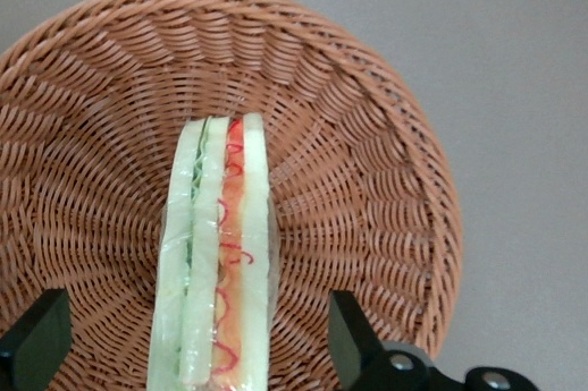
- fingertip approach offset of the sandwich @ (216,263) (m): 0.03
